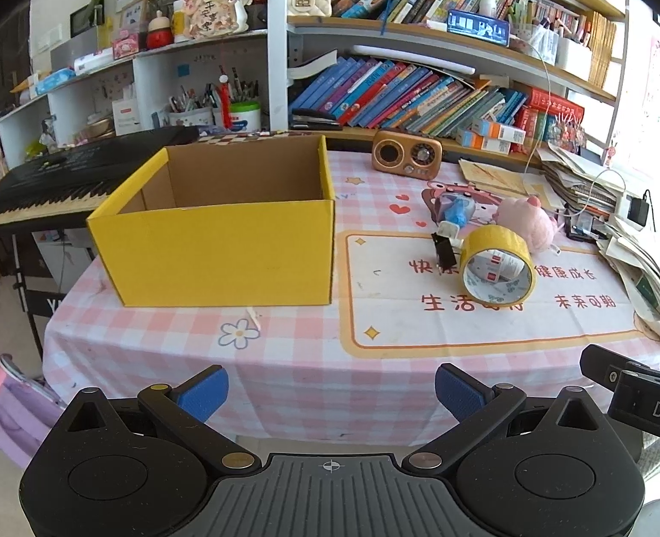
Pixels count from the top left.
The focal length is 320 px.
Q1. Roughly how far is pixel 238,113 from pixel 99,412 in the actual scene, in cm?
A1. Just about 83.8 centimetres.

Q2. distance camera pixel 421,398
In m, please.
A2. It's roughly 0.290 metres from the lens.

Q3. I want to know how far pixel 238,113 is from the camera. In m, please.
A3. The depth is 0.750 metres.

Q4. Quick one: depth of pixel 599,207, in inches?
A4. Pixel 599,207 sits about 22.1 inches away.

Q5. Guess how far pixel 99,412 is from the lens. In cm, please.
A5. Estimated at 6.6 centimetres.

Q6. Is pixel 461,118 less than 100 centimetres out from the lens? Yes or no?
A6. Yes.

